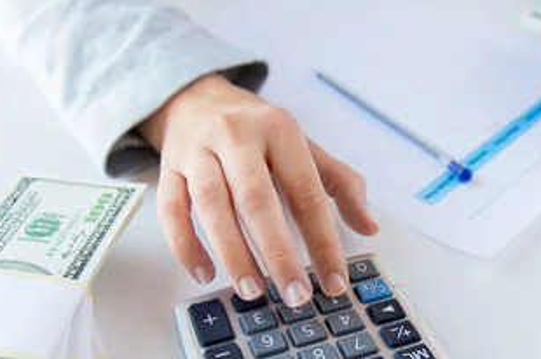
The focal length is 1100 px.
estimated 3D distance, the blue pen at (398, 129) to the surface at (533, 237) (millimetres): 109
extra depth of the blue pen at (398, 129) over the surface at (278, 333) (millimetres): 131
the surface at (533, 237) z-depth (millimetres): 542
direct distance the surface at (278, 333)–the surface at (161, 20) (millimetres): 233
the surface at (409, 220) camera distance (millimetres): 556
the surface at (161, 20) z-depth (millimetres): 615
